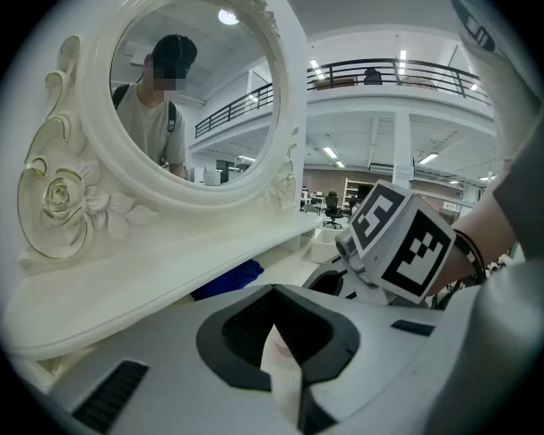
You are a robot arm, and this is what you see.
Which of the blue cloth at (225, 279) and the point at (179, 196) is at the greater distance from the camera?
blue cloth at (225, 279)
Give me the depth of the point at (359, 292). Use centimeters.
9.9
Assess if the point at (232, 283) is at a larger distance from the camera than the point at (358, 140).
no
Tell me how far into the scene the point at (246, 132) sits, measured from the camera. Use centimeters.
316.5
